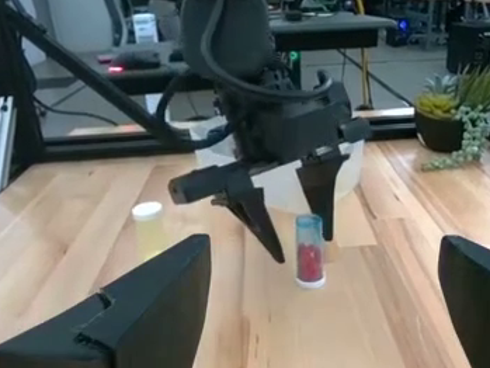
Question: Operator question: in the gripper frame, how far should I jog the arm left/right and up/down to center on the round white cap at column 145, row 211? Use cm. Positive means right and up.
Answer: -14.1, -12.2

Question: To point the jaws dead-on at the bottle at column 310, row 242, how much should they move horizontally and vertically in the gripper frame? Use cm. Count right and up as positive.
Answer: 1.0, -13.8

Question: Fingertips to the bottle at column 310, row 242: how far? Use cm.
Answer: 29.0

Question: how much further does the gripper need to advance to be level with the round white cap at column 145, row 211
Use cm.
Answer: 28.3

